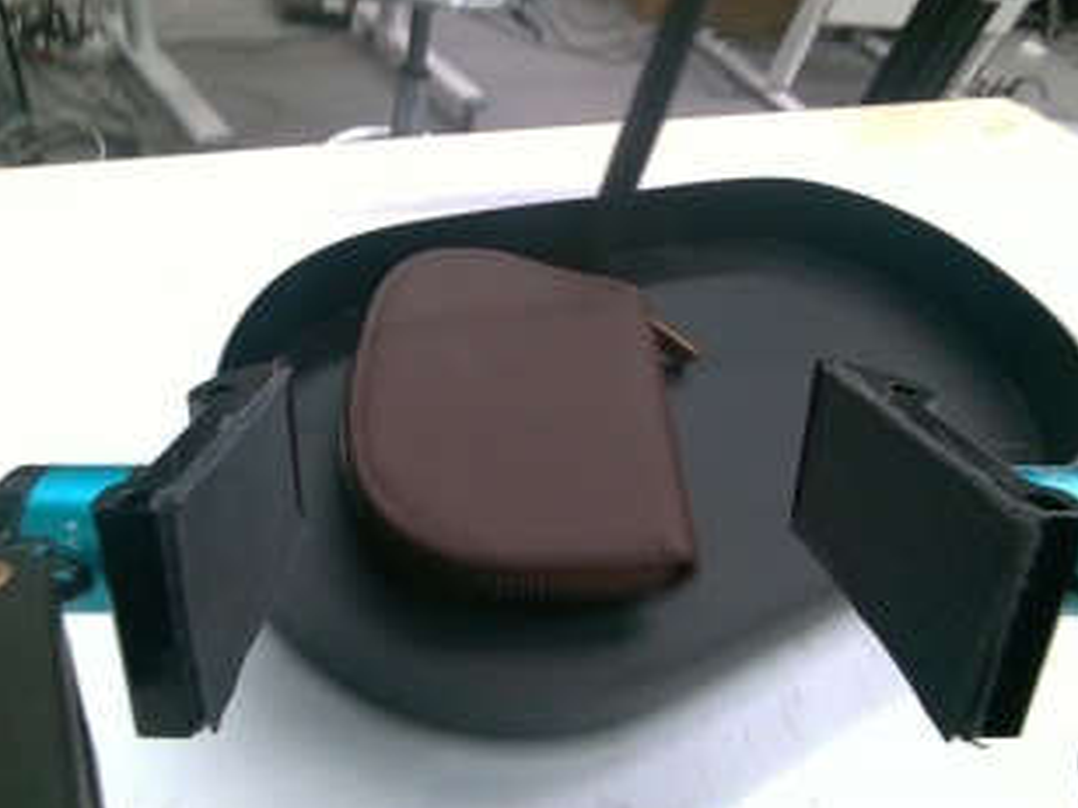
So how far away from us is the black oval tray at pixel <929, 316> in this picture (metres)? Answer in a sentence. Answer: The depth of the black oval tray at pixel <929, 316> is 0.304 metres.
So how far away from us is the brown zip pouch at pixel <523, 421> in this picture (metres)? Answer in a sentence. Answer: The depth of the brown zip pouch at pixel <523, 421> is 0.192 metres.
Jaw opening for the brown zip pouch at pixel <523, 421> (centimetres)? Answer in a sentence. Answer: A grasp on the brown zip pouch at pixel <523, 421> requires a jaw opening of about 8.4 centimetres.
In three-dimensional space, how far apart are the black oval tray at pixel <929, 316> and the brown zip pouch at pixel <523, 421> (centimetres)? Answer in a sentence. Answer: The vector from the black oval tray at pixel <929, 316> to the brown zip pouch at pixel <523, 421> has a length of 20.7 centimetres.
